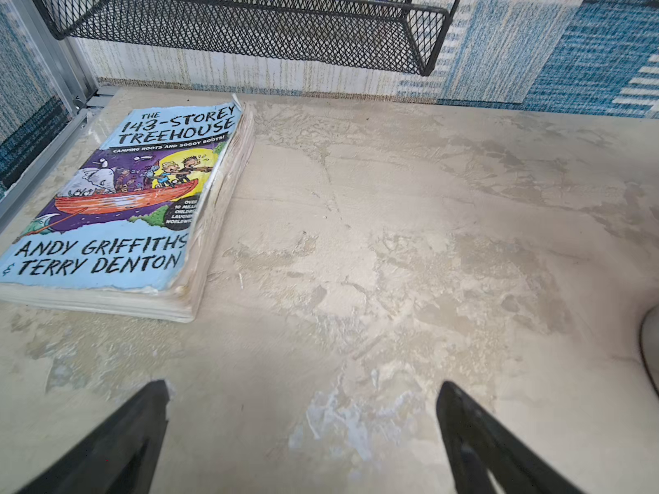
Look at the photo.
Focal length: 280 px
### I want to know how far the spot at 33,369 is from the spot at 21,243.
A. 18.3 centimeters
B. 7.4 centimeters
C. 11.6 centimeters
B. 7.4 centimeters

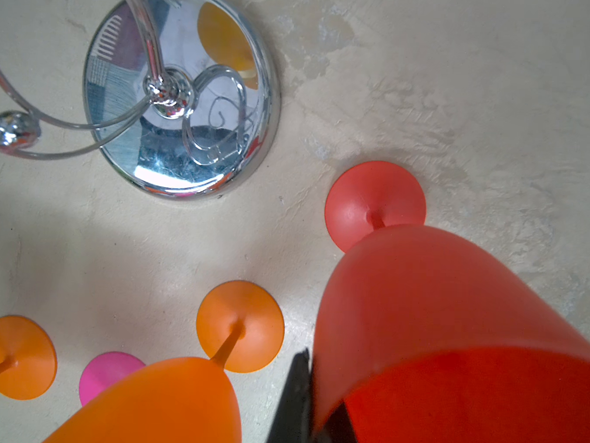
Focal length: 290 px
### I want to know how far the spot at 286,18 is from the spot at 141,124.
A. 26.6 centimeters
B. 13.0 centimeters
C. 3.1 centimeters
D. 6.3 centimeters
B. 13.0 centimeters

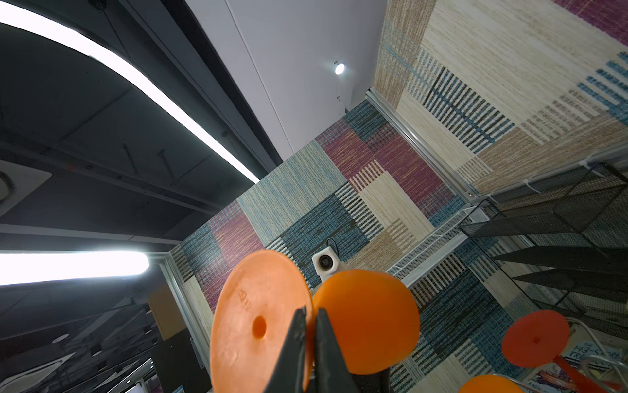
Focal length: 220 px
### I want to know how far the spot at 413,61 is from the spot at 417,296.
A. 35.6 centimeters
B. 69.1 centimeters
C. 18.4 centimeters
B. 69.1 centimeters

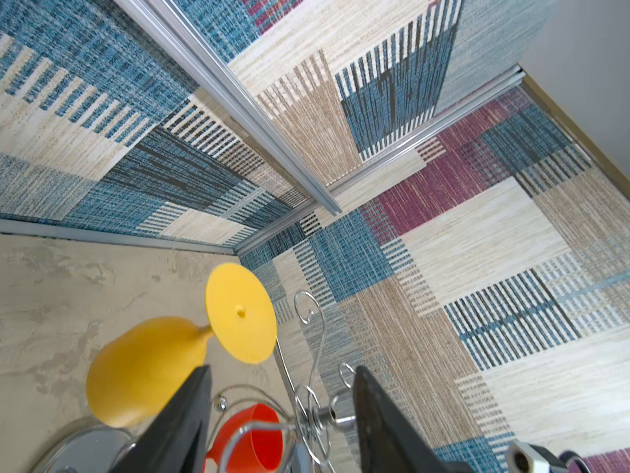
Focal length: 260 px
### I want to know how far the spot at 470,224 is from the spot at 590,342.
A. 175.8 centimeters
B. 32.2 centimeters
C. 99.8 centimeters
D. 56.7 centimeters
B. 32.2 centimeters

